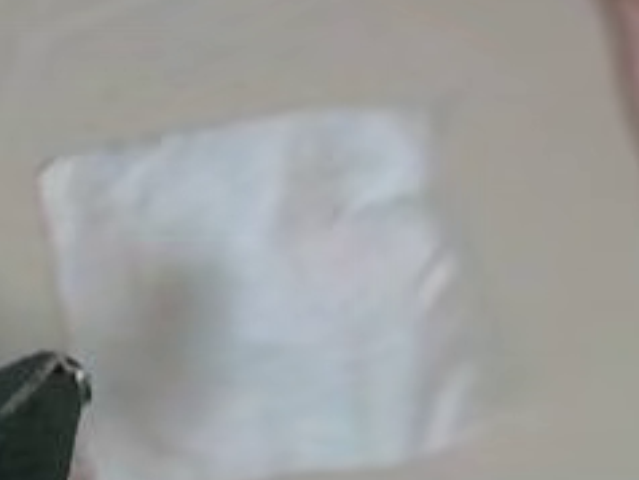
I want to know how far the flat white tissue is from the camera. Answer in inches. 10.9
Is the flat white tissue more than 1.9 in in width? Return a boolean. true
